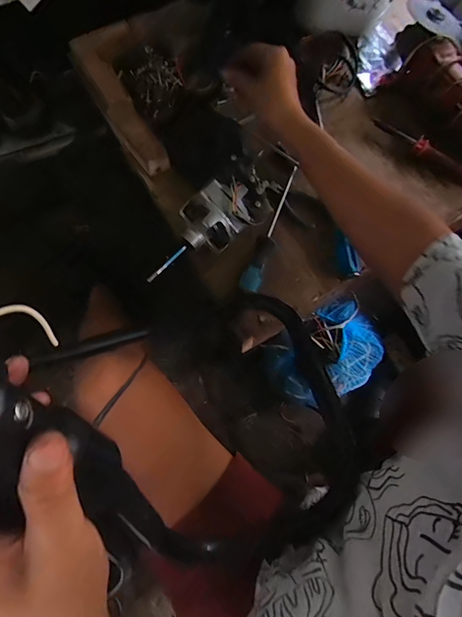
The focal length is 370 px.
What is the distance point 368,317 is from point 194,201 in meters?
0.516

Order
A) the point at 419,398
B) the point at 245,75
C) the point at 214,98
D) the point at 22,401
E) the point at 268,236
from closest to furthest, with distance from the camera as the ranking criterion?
the point at 22,401 → the point at 245,75 → the point at 268,236 → the point at 214,98 → the point at 419,398

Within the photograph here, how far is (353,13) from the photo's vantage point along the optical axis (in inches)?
24.58

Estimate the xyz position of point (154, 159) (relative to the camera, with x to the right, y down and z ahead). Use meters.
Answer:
(-0.118, -0.230, 0.567)

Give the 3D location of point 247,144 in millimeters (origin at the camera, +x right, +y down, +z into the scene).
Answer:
(29, -278, 625)

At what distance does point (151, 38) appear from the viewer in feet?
2.136

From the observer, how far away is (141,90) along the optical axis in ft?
1.976

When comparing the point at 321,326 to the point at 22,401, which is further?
the point at 321,326

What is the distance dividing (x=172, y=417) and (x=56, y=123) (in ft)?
2.586

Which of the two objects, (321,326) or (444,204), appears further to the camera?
(321,326)

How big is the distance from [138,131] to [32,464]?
53.6cm

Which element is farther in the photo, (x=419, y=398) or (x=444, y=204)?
(x=419, y=398)

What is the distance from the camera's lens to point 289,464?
75.7cm

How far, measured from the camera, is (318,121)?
2.062ft

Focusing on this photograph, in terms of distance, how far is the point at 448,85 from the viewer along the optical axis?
0.566 meters

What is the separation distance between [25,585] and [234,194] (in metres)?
0.428

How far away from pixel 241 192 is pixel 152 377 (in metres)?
0.267

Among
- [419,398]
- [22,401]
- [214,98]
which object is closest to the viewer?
[22,401]

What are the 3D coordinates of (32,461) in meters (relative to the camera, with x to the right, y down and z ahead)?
(-0.081, 0.062, 0.149)

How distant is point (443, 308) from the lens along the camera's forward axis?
0.344 m

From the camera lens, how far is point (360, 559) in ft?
0.877

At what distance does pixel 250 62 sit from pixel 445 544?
19.21 inches

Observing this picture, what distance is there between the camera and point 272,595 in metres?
0.266
